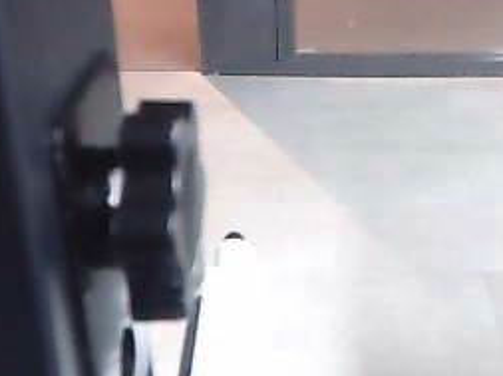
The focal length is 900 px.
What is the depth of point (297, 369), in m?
1.433
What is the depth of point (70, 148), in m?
0.083
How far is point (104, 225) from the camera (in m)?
0.090
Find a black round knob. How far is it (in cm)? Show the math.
Pixel: (156, 225)
Endpoints: (151, 319), (161, 103)
Size in the image = √((161 − 151)² + (319 − 103)²) = 216 px
Physical size ≈ 2.1 cm
Depth = focal length × physical size / size in the image = 900 × 2.1 / 216 = 8.8 cm
